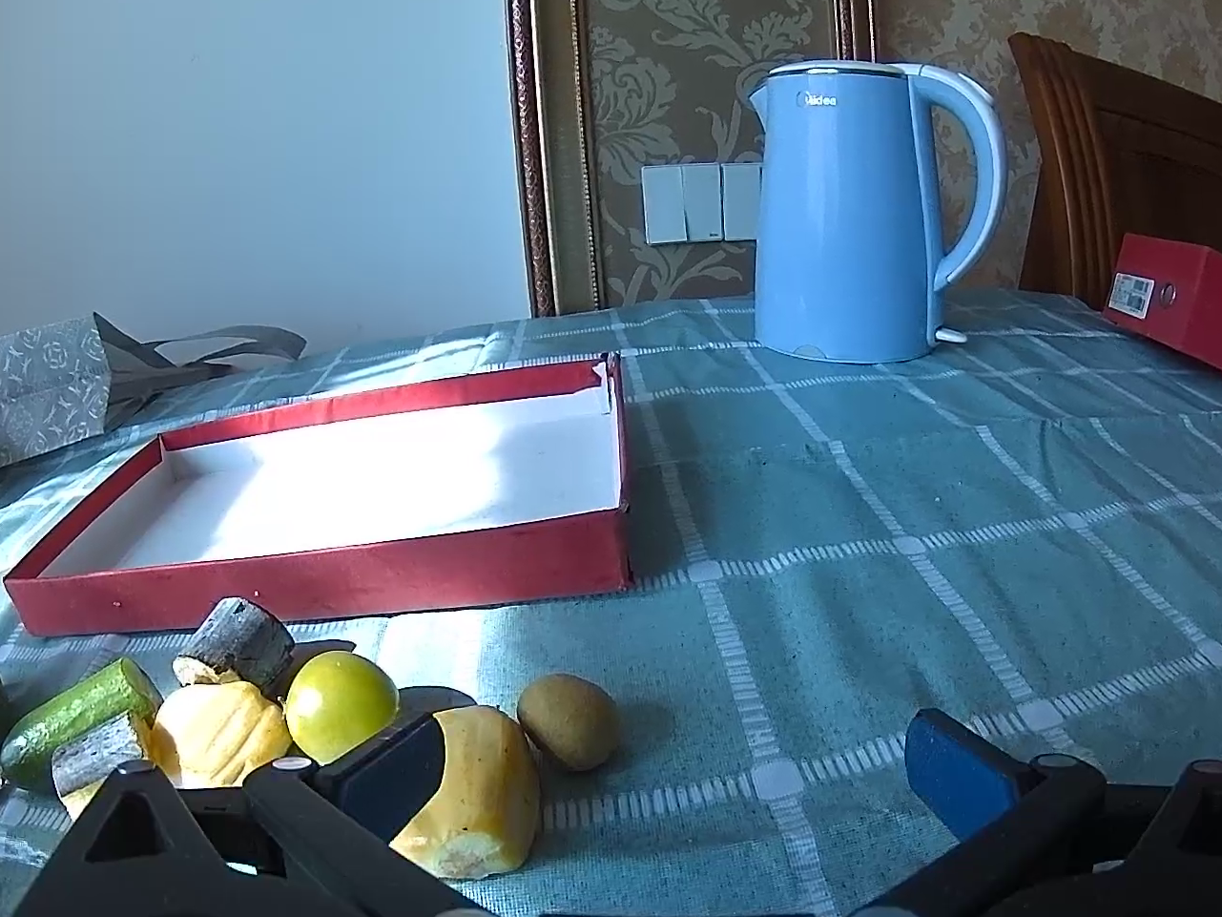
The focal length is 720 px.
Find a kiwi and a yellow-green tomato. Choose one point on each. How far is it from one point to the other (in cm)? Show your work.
Kiwi: pixel (569, 721), depth ≈ 19.0 cm
Yellow-green tomato: pixel (341, 707), depth ≈ 18.6 cm
Gap in the image plane ≈ 6.7 cm
Depth gap = 19.0 - 18.6 = 0.4 cm
Distance = √(gap in the image plane² + depth gap²) = √(6.7² + 0.4²) = 6.7 cm
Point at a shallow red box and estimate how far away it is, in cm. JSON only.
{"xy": [331, 570], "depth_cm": 24.4}
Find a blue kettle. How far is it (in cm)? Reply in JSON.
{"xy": [859, 207], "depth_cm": 46.8}
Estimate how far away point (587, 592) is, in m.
0.27
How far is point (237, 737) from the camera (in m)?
0.18
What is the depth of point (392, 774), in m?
0.10
